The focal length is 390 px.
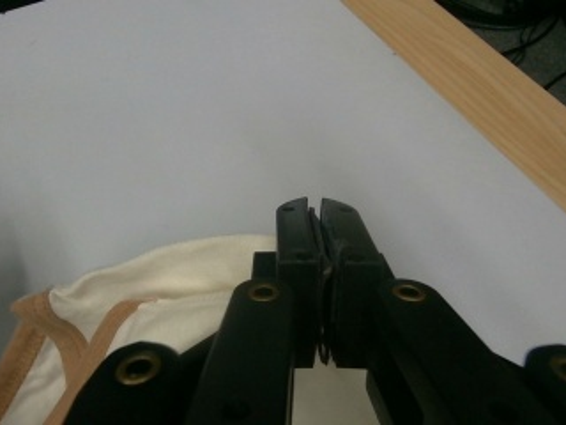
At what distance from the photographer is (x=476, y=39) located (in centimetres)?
33.4

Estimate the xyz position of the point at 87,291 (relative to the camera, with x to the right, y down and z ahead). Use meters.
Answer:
(-0.099, 0.040, 0.190)

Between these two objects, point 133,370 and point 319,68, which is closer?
point 133,370

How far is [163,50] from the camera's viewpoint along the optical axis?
0.287 m

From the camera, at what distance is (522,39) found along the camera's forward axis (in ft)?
4.118

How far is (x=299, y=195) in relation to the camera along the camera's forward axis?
0.760 ft

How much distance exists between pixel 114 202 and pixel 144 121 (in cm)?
6.3

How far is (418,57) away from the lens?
320mm

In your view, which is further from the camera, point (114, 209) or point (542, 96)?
point (542, 96)

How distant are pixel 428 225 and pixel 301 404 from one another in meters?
0.120

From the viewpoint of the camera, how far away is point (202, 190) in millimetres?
231

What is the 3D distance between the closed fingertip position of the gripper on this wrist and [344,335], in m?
0.036

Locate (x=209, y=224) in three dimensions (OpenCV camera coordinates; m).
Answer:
(-0.042, 0.007, 0.220)

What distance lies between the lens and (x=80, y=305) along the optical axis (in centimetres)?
18.9

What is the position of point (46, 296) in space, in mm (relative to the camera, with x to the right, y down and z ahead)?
(-120, 43, 190)

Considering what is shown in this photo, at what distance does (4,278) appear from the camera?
0.201 meters

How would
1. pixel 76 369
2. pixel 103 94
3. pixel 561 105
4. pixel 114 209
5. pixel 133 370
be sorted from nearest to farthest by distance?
1. pixel 133 370
2. pixel 76 369
3. pixel 114 209
4. pixel 103 94
5. pixel 561 105

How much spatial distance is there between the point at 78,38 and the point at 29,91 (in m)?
0.059

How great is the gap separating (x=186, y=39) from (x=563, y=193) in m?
0.292

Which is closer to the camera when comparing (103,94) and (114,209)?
(114,209)

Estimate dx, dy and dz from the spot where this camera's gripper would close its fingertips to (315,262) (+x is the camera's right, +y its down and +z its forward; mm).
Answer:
(0, 2, -31)

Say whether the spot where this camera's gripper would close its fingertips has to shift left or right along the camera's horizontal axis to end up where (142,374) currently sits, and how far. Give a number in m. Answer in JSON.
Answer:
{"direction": "left", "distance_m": 0.028}

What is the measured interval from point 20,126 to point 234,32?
0.549 feet

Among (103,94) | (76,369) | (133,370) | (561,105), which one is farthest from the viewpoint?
(561,105)

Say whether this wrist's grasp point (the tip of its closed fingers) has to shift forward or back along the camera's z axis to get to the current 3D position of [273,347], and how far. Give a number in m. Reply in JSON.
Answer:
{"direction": "back", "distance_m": 0.052}

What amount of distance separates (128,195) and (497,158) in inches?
9.19

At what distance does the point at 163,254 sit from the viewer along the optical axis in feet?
0.638
